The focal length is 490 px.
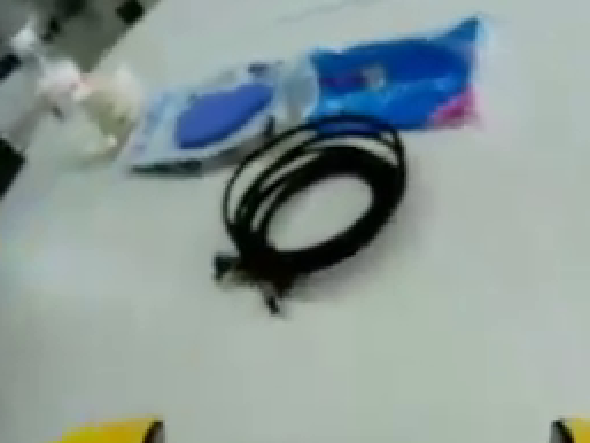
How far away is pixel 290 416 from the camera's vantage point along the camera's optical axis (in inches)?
8.41

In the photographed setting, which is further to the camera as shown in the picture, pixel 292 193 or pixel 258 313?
pixel 292 193

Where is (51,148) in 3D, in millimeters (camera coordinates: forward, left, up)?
(711, 394, 114)

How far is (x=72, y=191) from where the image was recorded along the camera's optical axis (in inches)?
20.88

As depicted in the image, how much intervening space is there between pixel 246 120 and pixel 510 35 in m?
0.219

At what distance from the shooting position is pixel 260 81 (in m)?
0.425

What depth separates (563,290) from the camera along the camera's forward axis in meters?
0.183

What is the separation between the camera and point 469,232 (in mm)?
227

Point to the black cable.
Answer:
(308, 198)

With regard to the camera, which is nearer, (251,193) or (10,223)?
(251,193)

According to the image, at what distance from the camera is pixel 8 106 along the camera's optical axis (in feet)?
6.286

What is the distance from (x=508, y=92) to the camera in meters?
0.274

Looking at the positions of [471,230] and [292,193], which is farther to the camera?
[292,193]

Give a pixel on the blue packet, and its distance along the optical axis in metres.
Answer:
(308, 92), 0.351 metres

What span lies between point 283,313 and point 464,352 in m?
0.101

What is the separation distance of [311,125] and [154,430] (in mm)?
251

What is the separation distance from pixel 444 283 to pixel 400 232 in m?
0.042

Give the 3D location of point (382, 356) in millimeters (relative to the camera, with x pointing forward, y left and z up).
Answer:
(210, -38, -61)

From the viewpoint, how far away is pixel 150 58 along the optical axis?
0.720m
